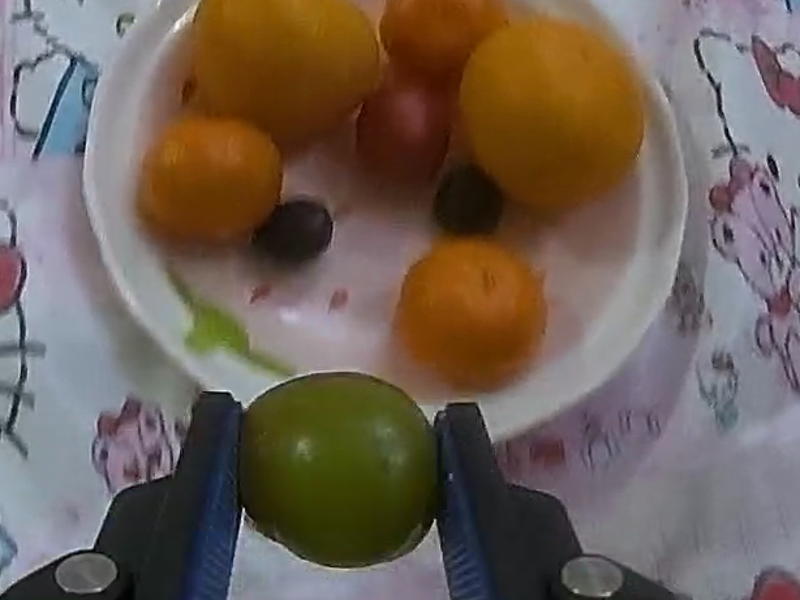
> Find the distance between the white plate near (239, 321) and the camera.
The distance from the camera to the white plate near (239, 321) is 0.246 meters.
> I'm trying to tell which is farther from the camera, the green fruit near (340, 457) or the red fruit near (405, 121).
Seen from the camera, of the green fruit near (340, 457) and the red fruit near (405, 121) the further one is the red fruit.
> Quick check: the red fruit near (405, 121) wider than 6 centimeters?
no
